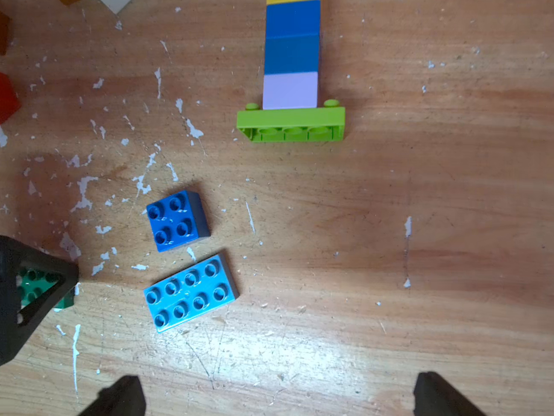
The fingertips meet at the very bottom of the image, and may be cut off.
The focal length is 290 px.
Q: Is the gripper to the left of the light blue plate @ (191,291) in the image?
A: No.
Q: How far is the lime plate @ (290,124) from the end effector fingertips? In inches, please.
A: Around 5.0 in.
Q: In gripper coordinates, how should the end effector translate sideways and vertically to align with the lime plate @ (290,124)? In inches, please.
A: Right: 0.2 in, up: 2.4 in.
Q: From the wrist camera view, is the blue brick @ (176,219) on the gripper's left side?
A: Yes.
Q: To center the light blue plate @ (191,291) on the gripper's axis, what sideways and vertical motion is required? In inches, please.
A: Left: 2.5 in, down: 1.6 in.
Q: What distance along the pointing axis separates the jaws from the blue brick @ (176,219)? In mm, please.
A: Around 112 mm.
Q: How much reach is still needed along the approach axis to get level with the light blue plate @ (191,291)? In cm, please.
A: Around 9.8 cm.
